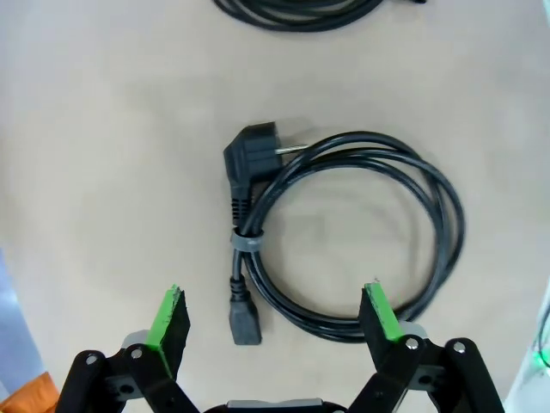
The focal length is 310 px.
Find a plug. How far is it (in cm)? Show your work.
Position in the image: (243, 313)
Endpoints: (230, 312), (256, 309)
Size in pixels = sqrt((256 - 230)**2 + (312 - 309)**2) = 26 px
Physical size ~ 2.0 cm
Distance = focal length * physical size / size in pixels = 310 * 2.0 / 26 = 23.8 cm
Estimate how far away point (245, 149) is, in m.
0.18
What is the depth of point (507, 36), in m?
0.17
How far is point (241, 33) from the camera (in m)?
0.20
